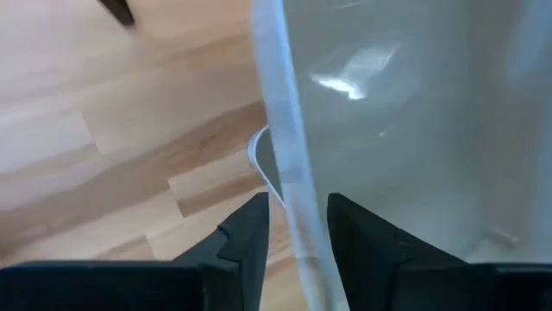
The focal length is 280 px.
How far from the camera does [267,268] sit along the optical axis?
13.00 inches

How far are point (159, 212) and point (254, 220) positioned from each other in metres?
0.25

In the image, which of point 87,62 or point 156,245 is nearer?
point 87,62

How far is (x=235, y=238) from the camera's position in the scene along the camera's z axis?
2.70 inches

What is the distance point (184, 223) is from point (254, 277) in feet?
0.82

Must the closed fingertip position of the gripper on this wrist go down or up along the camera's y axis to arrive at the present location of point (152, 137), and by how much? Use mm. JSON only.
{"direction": "up", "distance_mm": 40}

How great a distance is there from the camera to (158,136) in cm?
28.5

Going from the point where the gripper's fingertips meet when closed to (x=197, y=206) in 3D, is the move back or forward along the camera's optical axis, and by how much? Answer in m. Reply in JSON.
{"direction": "forward", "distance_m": 0.192}

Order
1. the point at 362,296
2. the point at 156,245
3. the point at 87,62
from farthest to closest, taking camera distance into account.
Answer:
the point at 156,245 > the point at 87,62 > the point at 362,296

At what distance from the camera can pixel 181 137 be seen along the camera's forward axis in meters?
0.29

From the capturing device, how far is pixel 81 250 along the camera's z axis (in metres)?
0.27

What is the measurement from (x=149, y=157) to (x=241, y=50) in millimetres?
148

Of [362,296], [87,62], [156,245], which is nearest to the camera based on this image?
[362,296]

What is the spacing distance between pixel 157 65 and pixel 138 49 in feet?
0.07

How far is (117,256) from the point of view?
0.28 metres

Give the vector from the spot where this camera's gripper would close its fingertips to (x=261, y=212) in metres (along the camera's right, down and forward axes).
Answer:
(-0.015, -0.002, -0.024)

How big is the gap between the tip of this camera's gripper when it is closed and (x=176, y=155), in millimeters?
217

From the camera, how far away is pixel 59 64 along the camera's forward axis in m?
0.26

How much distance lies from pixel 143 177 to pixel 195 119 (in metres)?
0.08

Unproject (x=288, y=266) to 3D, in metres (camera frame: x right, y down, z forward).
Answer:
(0.013, 0.131, 0.337)

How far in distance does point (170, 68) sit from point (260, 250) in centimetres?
25.5

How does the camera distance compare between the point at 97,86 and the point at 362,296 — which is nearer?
the point at 362,296

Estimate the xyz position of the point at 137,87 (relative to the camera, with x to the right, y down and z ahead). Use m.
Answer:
(-0.139, -0.070, 0.276)

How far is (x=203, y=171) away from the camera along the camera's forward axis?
300mm

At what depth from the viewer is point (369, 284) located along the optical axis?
0.07 metres

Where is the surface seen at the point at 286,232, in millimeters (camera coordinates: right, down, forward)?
(10, 89, 332)
